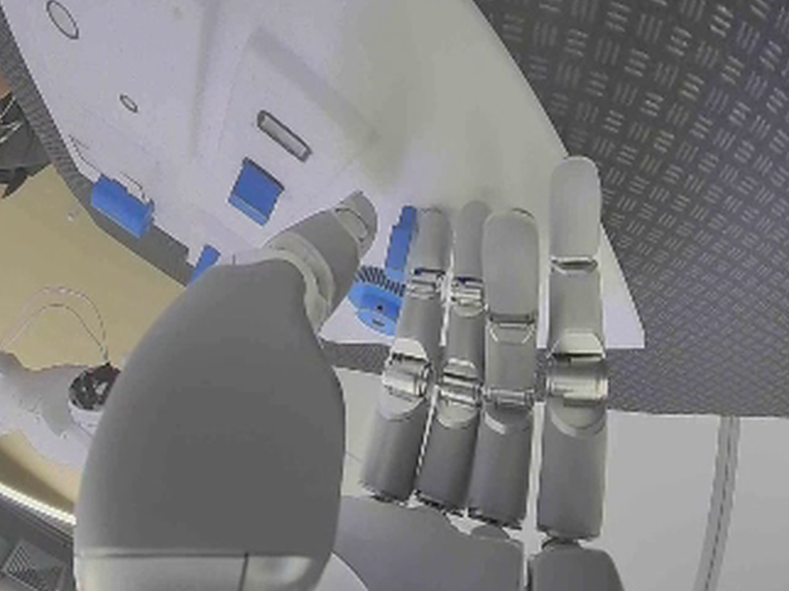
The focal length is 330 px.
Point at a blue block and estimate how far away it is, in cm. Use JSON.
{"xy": [256, 194], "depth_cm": 14.8}
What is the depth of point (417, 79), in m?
0.09
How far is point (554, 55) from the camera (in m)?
0.07
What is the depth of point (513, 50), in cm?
7.5
